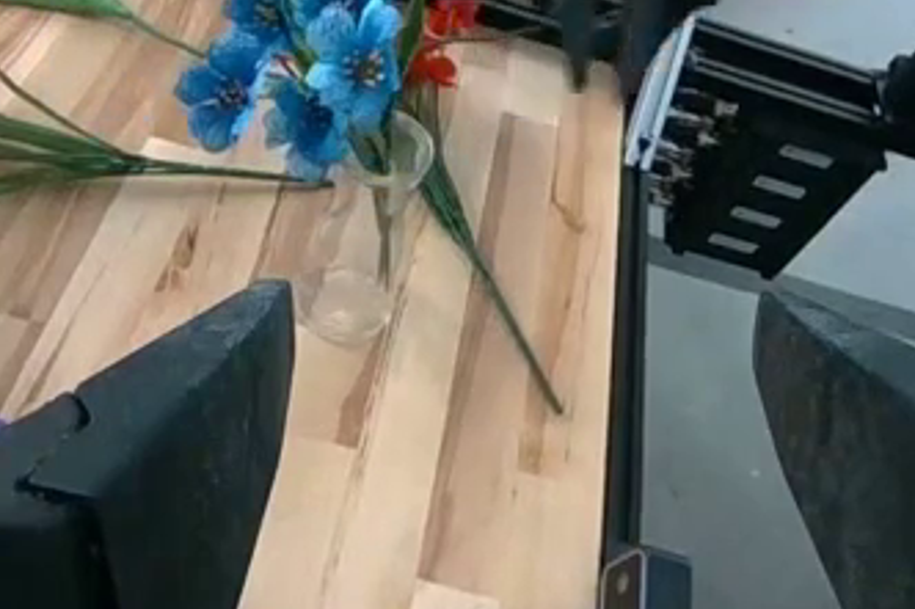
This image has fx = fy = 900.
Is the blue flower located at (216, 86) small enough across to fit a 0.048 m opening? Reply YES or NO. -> YES.
